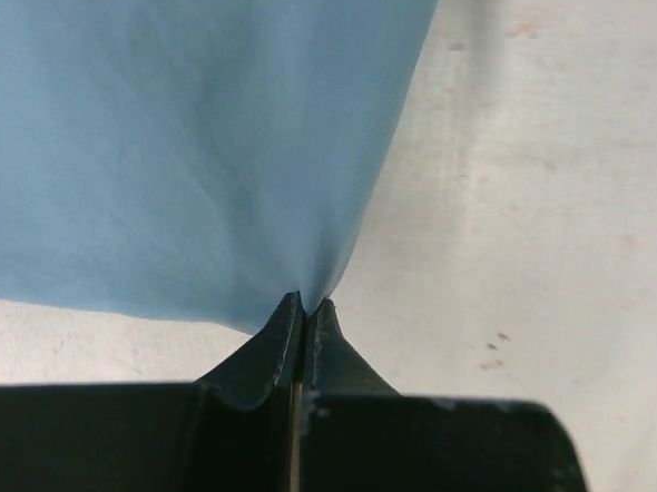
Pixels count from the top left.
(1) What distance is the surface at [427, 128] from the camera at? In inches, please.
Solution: 6.6
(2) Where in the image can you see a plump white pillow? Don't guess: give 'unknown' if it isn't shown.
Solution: unknown
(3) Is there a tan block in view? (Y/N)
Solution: N
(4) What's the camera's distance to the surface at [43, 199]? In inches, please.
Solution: 6.9
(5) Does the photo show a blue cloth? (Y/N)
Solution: Y
